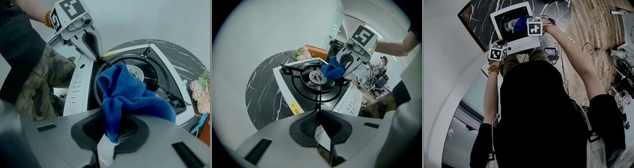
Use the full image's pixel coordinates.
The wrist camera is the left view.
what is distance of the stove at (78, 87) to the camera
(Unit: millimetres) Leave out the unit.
175
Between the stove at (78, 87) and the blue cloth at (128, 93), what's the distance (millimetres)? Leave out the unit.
141
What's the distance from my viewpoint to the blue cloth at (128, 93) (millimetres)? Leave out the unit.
97
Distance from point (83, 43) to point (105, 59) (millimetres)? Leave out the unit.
86
